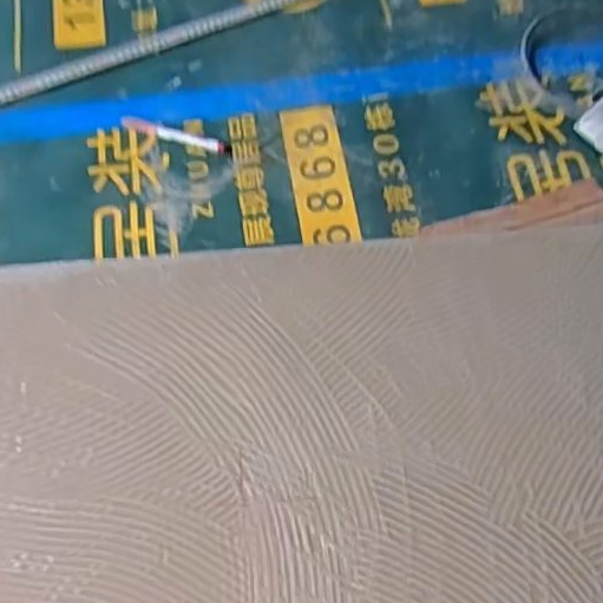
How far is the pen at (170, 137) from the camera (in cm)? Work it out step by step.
Edges: (121, 121), (231, 151)
True span across the view ≈ 14.1 cm
Apparent span = √((231 - 121)² + (151 - 121)²) = 114 px
Focal length ≈ 720 px
Distance = focal length · true span / apparent span = 720 · 14.1 / 114 = 89.1 cm
